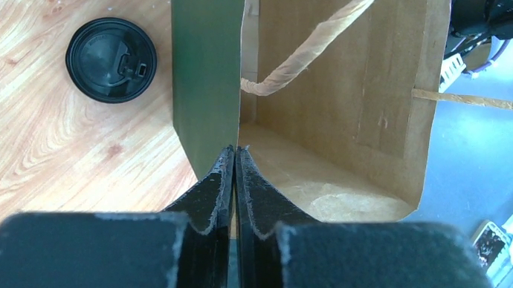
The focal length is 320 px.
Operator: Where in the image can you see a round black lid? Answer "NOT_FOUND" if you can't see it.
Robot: [111, 59]
